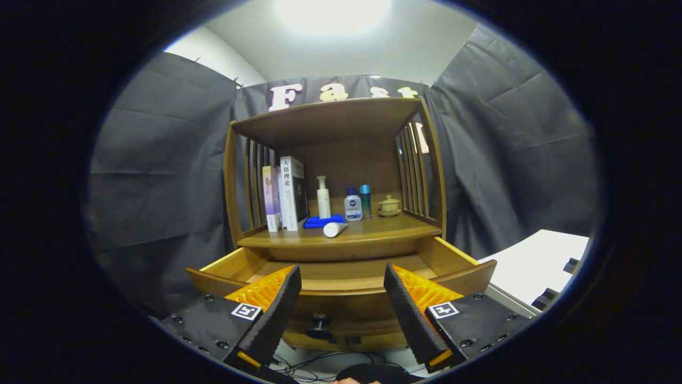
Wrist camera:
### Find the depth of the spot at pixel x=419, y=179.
The spot at pixel x=419, y=179 lies at roughly 50.9 centimetres from the camera.

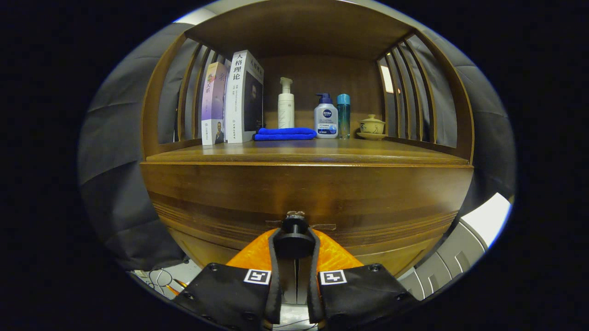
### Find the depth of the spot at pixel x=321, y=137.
The spot at pixel x=321, y=137 lies at roughly 36.5 centimetres from the camera.

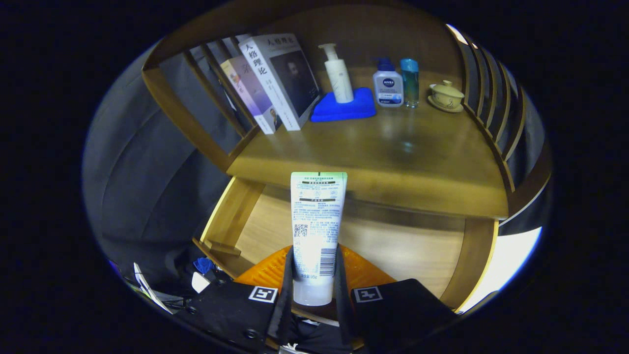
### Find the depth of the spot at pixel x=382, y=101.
The spot at pixel x=382, y=101 lies at roughly 28.3 centimetres from the camera.

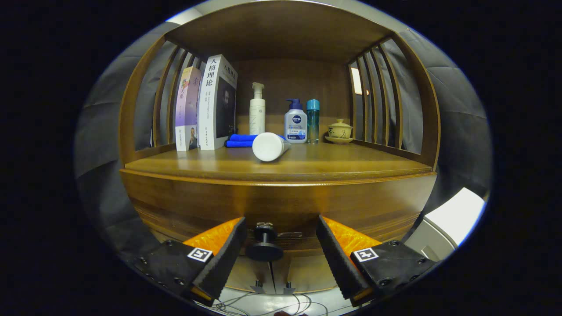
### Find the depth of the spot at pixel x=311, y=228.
The spot at pixel x=311, y=228 lies at roughly 14.2 centimetres from the camera.

